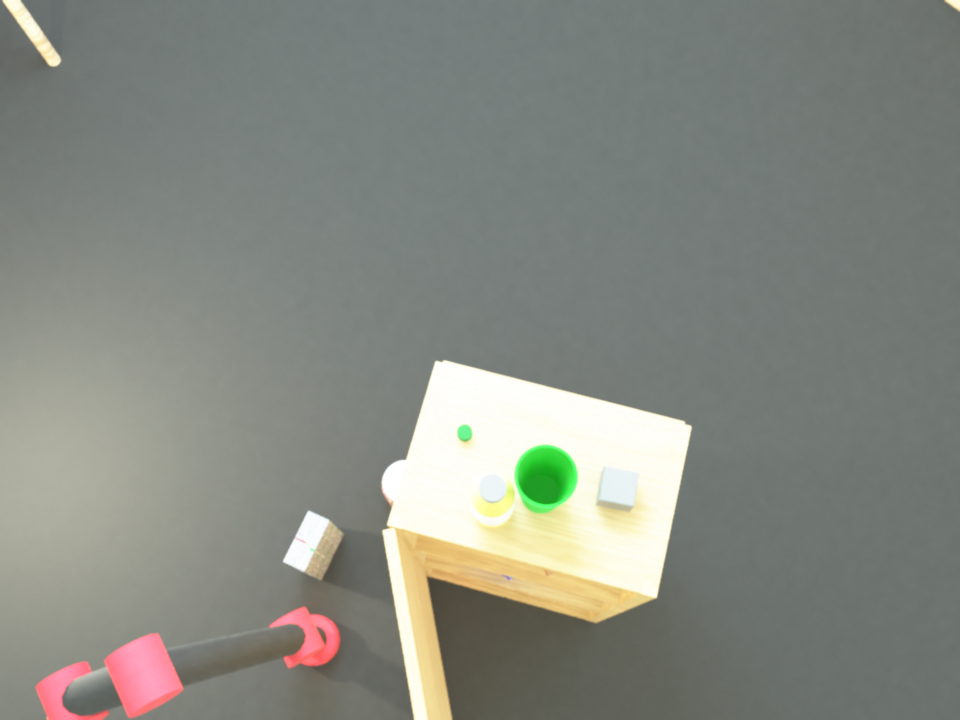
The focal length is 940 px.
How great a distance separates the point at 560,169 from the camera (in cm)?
196.3

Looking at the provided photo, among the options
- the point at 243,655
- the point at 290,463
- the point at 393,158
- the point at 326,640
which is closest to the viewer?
the point at 243,655

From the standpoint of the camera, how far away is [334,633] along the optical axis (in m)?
1.642

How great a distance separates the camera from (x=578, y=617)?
167.6 centimetres

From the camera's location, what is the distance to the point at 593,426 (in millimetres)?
1149

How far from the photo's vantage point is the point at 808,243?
75.07 inches

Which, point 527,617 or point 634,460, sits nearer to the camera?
point 634,460

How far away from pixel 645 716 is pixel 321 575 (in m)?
0.619

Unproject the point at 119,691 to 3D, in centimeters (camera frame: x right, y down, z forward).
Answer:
(-40.9, 37.6, 106.6)

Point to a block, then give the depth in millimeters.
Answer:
(617, 489), 1083 millimeters

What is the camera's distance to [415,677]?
1.059 m

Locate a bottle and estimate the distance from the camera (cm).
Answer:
(492, 498), 99.9 cm

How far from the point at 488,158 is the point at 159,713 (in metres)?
1.235

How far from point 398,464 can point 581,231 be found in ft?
2.047

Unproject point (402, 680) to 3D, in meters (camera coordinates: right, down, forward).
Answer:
(-0.136, 0.563, 1.649)

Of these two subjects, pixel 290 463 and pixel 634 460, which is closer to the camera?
pixel 634 460

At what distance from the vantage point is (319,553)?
5.244ft

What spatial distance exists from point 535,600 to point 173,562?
663 mm

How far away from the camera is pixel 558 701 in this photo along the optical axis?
64.45 inches
